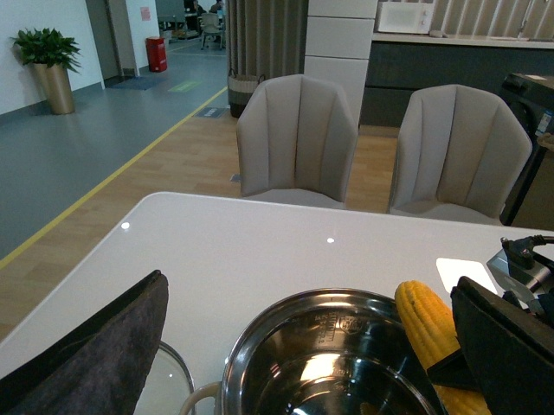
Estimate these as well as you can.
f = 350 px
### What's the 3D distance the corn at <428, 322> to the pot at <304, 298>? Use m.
0.132 meters

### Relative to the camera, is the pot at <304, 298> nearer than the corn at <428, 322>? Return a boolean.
false

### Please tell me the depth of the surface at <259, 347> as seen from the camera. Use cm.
34.0 centimeters

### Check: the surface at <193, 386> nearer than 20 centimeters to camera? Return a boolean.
false

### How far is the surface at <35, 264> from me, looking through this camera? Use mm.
1751 millimeters

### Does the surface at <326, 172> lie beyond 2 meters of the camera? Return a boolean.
false

